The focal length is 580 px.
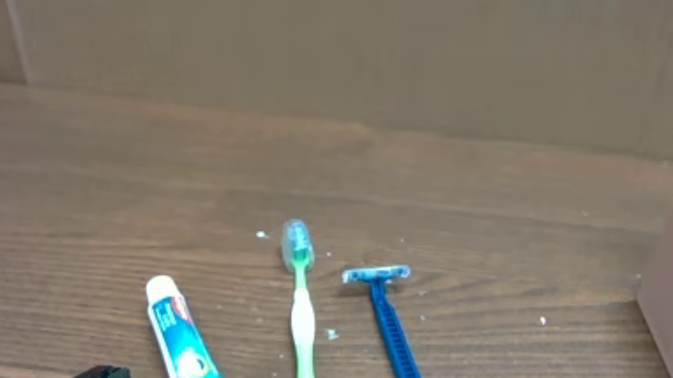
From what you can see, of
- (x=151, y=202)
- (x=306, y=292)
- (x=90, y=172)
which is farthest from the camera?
(x=90, y=172)

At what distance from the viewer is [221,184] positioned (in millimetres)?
496

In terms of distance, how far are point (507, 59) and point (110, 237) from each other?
39.7 cm

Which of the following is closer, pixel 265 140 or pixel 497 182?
pixel 497 182

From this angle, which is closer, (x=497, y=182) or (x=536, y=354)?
(x=536, y=354)

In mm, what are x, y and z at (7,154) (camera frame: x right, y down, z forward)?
(-281, -29, 527)

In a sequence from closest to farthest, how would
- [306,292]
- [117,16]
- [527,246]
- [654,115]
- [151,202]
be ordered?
1. [306,292]
2. [527,246]
3. [151,202]
4. [654,115]
5. [117,16]

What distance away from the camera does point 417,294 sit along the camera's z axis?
37.9 cm

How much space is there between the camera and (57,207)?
45.6 cm

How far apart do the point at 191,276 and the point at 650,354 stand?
297 millimetres

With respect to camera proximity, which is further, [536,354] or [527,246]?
[527,246]

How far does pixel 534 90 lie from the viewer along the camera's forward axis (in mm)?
578

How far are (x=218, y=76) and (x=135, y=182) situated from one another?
0.18m

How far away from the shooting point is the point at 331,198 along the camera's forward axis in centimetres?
48.3

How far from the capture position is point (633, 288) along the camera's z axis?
0.39 meters

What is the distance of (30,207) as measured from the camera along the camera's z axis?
17.91 inches

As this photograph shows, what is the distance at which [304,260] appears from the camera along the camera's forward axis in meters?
0.39

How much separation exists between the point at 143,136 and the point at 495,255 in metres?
0.35

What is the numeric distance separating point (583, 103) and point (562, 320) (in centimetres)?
30.0

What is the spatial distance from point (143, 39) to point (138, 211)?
243mm

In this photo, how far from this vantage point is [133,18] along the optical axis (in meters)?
0.61

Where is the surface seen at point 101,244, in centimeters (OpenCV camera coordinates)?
(-16.1, 3.9, 41.7)

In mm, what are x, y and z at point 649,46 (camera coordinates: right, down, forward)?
(309, -141, 537)
